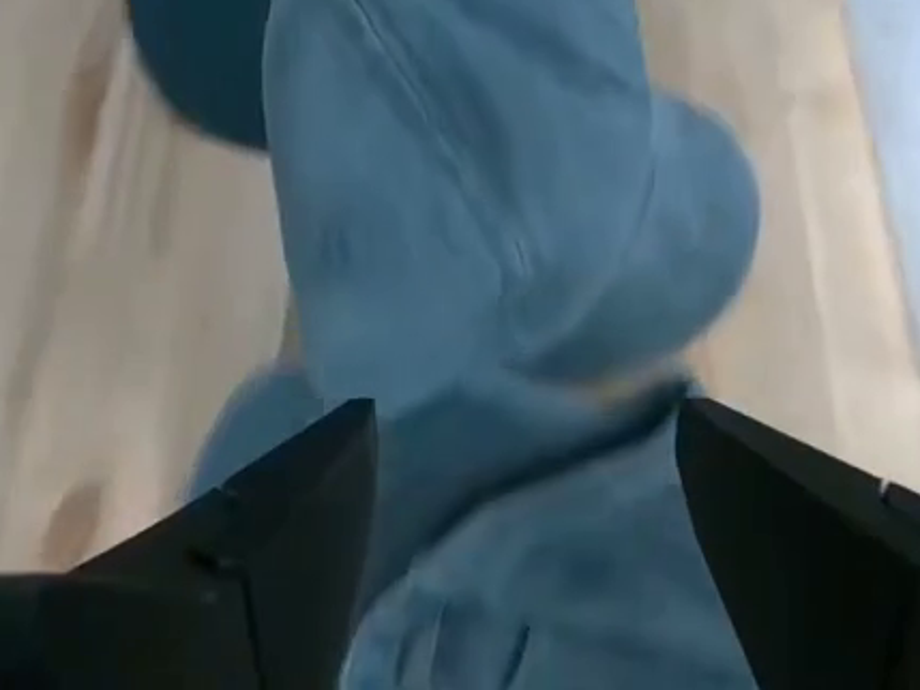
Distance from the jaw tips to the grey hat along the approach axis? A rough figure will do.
about 66 millimeters
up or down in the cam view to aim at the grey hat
up
